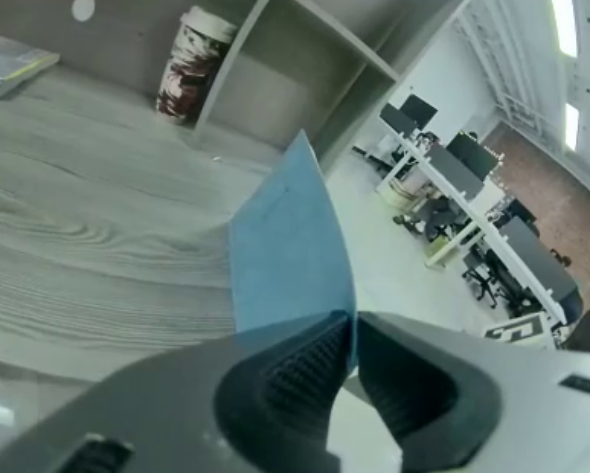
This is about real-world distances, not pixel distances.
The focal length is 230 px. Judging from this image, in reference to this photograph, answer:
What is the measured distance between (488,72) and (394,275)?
159.48 inches

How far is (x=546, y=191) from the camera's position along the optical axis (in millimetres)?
2485

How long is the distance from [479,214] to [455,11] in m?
2.067

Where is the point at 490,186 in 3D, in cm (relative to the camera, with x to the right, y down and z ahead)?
(180.3, -41.8, 161.7)

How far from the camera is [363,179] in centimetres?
299.9

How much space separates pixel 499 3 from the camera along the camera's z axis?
1.170 meters

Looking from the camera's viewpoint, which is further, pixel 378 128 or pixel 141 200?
pixel 378 128

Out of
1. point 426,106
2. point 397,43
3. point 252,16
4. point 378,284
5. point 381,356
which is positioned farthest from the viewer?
point 426,106

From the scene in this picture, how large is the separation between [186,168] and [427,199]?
9.628 ft

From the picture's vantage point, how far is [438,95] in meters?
2.984

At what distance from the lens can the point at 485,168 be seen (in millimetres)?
1642

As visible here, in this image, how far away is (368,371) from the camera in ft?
0.334

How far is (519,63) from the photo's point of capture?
70.92 inches

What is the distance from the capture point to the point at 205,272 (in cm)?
24.3

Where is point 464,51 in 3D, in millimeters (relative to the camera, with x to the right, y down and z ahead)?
(2675, -3065, 2355)

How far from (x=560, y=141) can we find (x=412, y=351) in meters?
5.465

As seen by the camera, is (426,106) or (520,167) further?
(520,167)

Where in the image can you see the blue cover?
(296, 252)
